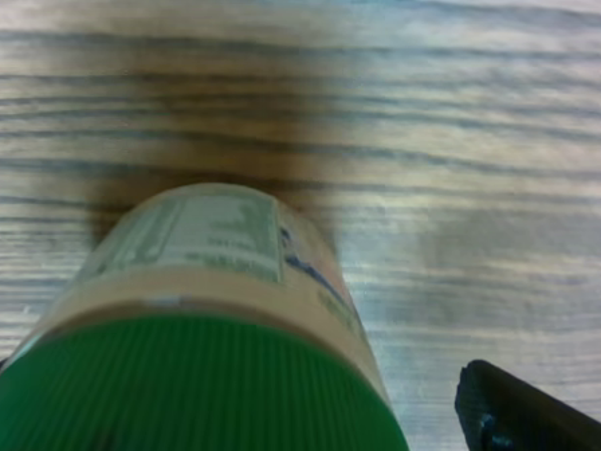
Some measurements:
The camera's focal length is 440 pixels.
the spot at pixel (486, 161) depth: 12 cm
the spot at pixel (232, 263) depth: 7 cm
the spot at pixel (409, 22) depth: 10 cm
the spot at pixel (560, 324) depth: 14 cm
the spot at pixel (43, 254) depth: 11 cm
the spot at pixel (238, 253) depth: 8 cm
